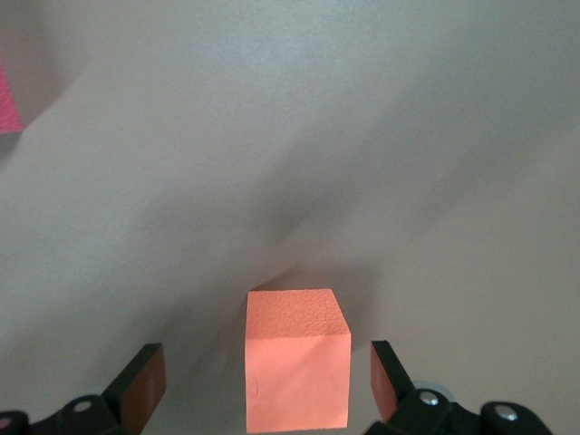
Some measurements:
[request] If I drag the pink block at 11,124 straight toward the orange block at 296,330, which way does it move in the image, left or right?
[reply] right
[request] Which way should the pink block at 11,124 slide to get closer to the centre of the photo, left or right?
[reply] right
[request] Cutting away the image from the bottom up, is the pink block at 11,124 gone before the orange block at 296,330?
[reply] no
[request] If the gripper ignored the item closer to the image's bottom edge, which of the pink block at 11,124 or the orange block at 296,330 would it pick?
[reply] the pink block
